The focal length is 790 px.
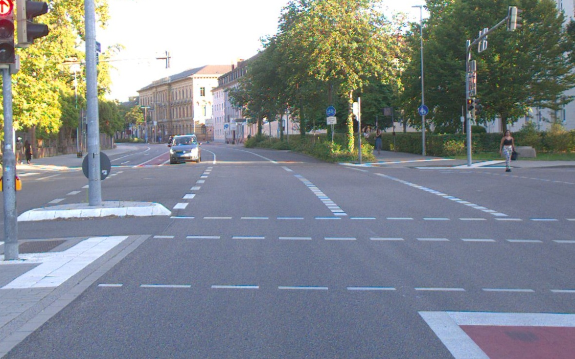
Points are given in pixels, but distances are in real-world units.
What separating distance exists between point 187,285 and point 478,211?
381 inches

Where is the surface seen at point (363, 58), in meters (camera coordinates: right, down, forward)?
(4.09, -6.21, 42.32)

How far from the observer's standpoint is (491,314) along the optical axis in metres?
6.96

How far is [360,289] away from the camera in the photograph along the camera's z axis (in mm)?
7952

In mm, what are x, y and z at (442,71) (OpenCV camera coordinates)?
(8996, -5984, 45814)

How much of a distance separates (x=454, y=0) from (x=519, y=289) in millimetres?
42827

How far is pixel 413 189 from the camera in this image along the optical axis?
22394mm

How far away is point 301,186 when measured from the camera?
23.8 m

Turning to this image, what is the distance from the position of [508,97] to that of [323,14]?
38.2 feet

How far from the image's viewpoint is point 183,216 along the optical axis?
49.8ft

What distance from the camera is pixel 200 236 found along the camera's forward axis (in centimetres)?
1213

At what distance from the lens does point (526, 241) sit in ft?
39.1

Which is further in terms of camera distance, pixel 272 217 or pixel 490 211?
pixel 490 211

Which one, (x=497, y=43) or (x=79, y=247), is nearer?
(x=79, y=247)

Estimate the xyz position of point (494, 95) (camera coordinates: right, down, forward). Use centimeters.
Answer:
(1161, -452, 4423)

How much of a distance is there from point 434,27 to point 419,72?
4.70 m

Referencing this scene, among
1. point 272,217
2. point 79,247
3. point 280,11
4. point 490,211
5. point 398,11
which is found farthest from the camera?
point 280,11

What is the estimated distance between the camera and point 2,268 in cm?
928

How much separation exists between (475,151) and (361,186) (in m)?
23.2

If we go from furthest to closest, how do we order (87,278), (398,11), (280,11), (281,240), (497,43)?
1. (280,11)
2. (497,43)
3. (398,11)
4. (281,240)
5. (87,278)

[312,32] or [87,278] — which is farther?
[312,32]

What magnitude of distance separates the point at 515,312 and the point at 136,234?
6927mm

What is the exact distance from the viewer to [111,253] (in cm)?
1030
